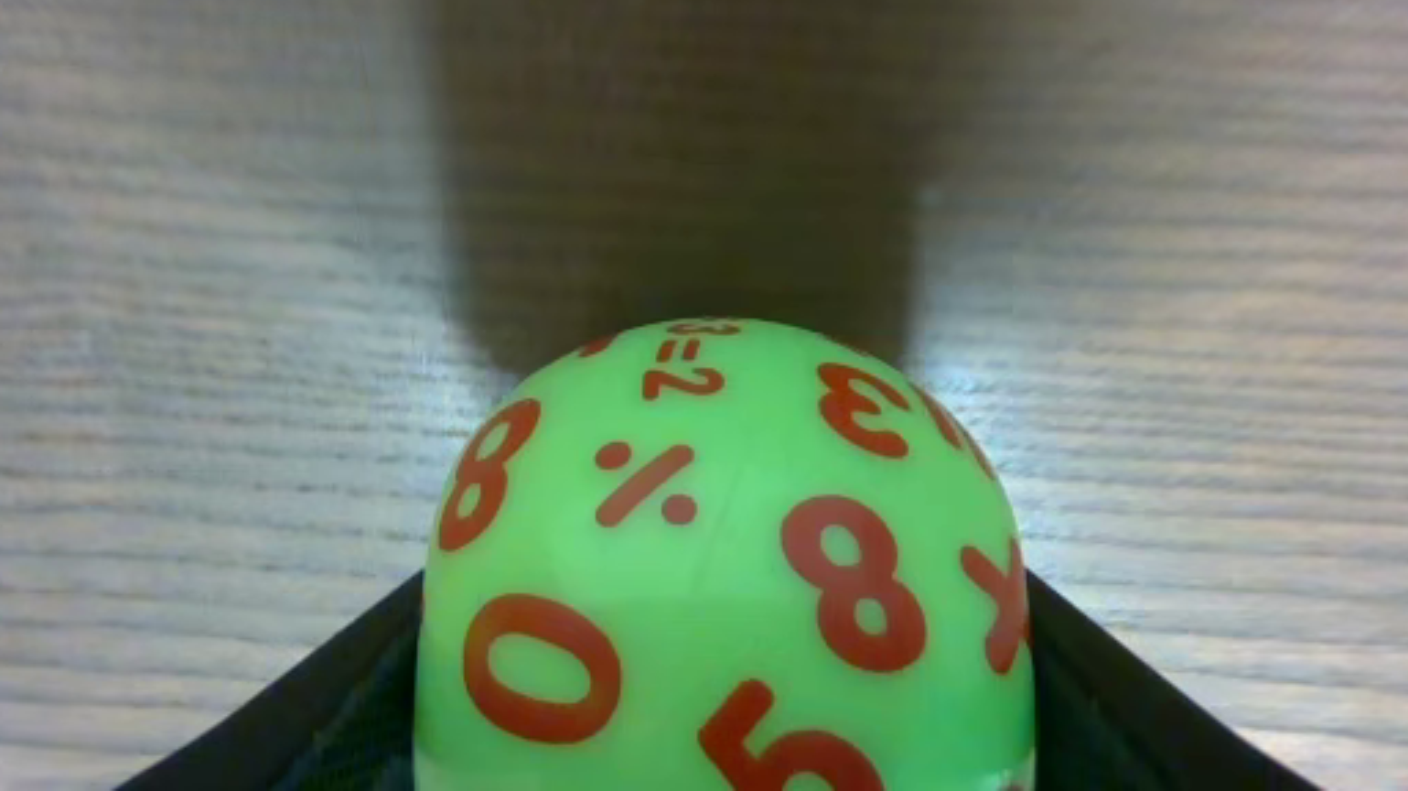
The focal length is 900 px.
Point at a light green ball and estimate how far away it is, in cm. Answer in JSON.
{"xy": [725, 608], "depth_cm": 6.7}
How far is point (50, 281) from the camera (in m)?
0.116
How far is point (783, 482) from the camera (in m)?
0.072
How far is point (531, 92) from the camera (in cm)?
10.8
